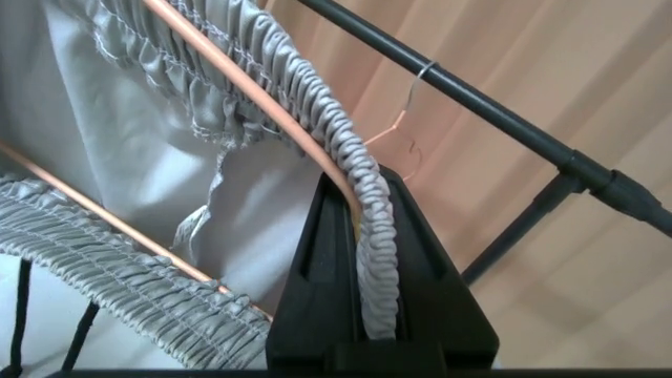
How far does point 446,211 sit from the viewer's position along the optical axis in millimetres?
744

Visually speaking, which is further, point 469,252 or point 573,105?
point 469,252

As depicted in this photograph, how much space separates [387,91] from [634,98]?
0.388 metres

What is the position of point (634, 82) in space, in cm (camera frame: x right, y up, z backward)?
(45.4, 16.1, -51.2)

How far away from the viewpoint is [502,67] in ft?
1.871

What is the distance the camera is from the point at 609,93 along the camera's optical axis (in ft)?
1.740

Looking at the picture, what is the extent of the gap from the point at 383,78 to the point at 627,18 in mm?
367

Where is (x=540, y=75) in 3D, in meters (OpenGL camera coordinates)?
(0.336, 0.186, -0.554)

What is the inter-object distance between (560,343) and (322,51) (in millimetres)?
841

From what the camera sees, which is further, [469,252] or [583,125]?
[469,252]

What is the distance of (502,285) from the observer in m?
0.774

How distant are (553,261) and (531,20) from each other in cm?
47.1

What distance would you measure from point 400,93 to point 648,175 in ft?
1.431

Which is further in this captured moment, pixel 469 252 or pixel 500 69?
pixel 469 252

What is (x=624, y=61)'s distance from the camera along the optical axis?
19.94 inches

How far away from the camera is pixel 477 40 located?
1.850 ft

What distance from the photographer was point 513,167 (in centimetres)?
64.6

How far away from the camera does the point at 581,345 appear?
771 mm

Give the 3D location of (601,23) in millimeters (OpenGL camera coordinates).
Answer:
(391, 242, -496)

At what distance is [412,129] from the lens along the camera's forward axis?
68.5cm

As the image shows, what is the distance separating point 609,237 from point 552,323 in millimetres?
252
